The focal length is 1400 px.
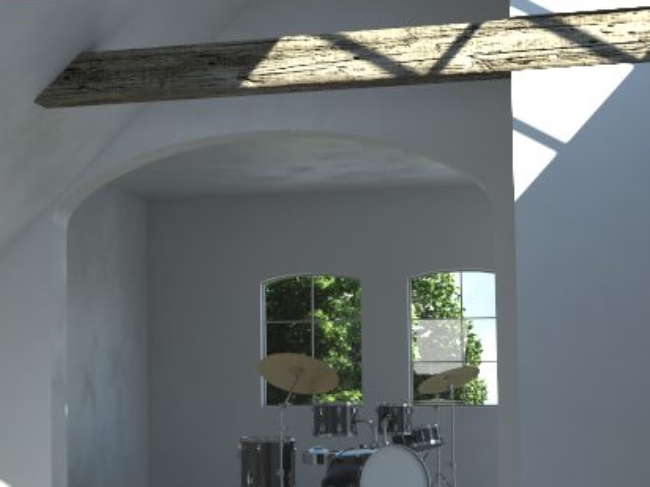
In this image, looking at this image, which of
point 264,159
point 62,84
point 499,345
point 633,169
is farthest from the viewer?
point 264,159

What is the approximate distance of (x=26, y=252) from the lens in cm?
823

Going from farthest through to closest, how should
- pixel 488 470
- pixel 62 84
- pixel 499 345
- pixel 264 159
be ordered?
pixel 488 470
pixel 264 159
pixel 499 345
pixel 62 84

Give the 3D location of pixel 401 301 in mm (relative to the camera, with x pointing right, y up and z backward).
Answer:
(696, -540, -13001)

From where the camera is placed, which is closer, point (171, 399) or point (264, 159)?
point (264, 159)

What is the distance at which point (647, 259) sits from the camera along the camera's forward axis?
636cm

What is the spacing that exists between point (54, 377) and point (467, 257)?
18.4 ft

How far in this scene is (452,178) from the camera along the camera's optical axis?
12.5 meters

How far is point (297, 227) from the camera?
1324 cm

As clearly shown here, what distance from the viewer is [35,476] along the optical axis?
26.5 feet

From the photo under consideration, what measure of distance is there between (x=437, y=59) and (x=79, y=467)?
6.07 m

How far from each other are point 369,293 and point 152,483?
2763mm

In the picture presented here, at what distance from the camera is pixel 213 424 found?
13.2 meters

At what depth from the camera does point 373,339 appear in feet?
42.7

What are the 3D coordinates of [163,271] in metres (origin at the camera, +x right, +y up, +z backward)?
(-1.56, -0.27, -13.43)

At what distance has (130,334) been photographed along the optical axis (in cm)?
1288

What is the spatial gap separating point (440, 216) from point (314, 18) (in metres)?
5.20

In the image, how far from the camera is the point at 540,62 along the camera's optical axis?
6537 mm

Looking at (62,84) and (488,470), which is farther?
(488,470)

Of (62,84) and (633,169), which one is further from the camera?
(62,84)

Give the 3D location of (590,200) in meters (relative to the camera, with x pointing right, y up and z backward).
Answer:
(1.18, 0.19, -6.42)

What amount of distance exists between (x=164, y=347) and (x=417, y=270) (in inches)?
99.1

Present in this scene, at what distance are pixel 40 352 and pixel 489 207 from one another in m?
5.82
